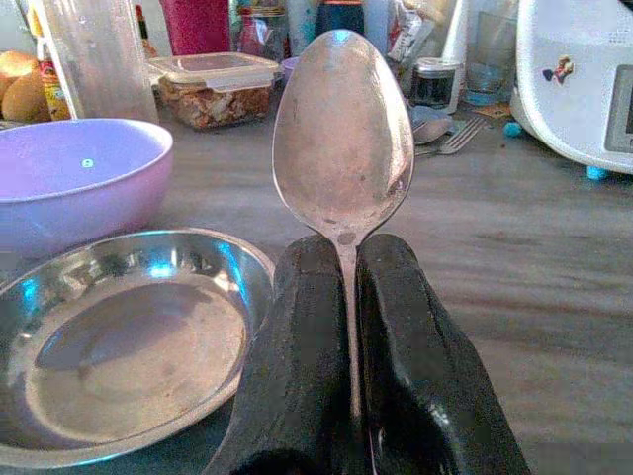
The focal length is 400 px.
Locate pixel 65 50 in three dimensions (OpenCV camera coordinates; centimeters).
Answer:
(-21.8, -15.8, 34.8)

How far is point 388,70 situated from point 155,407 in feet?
0.502

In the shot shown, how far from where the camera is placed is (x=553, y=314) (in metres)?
0.191

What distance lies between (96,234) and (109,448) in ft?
0.458

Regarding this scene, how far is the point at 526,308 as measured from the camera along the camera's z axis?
195 mm

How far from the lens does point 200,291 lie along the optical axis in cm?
21.0

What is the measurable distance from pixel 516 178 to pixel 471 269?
0.157 m

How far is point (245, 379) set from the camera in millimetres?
61

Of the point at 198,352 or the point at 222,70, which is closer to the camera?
the point at 198,352

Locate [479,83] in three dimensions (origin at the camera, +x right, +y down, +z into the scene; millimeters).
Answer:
(227, -208, 556)

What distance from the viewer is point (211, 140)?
426 millimetres

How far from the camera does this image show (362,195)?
120 millimetres

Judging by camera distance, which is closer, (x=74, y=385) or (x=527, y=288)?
(x=74, y=385)

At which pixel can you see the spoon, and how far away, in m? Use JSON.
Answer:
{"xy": [343, 140], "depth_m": 0.124}

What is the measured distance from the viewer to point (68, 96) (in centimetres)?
36.2

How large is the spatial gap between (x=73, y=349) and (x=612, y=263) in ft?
0.943

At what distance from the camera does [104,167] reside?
0.961 ft

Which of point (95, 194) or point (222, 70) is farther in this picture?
point (222, 70)
